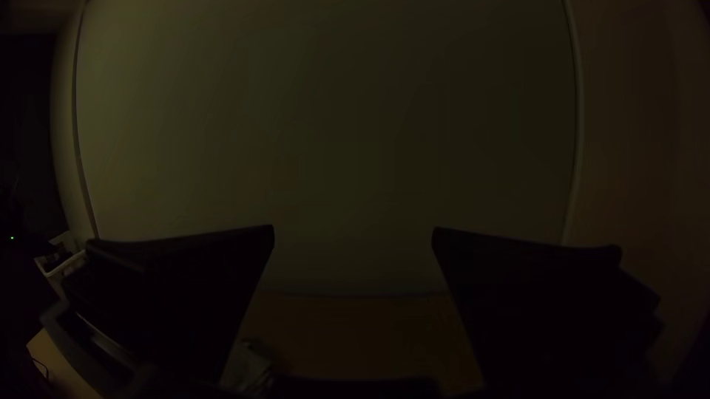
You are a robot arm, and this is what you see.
For this image, determine the depth of the spot at pixel (147, 89). Give it in centimetres.

48 cm

I'd like to know which is nearer the camera: the spot at pixel (447, 349) or the spot at pixel (443, 285).

The spot at pixel (447, 349)

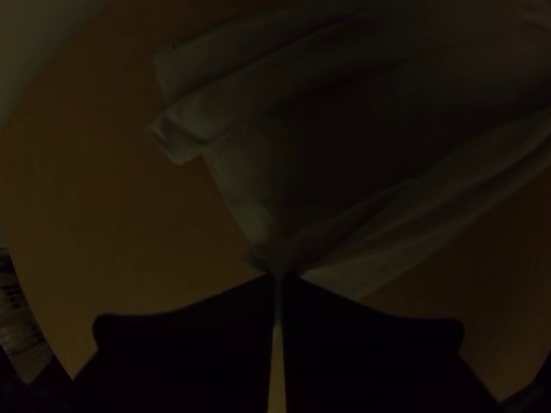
For this image, determine the depth of the spot at pixel (285, 222). Give it in centimetres.

19 cm

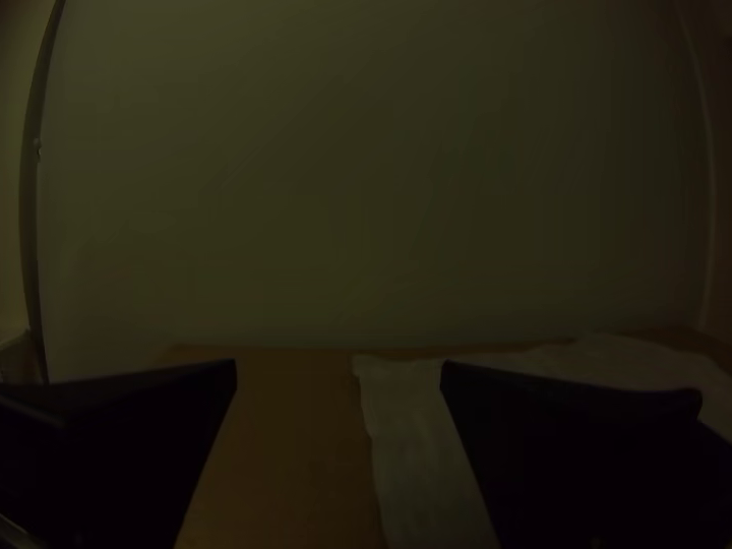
For this image, determine the depth of the spot at pixel (244, 110). Give it in centimetres.

50 cm

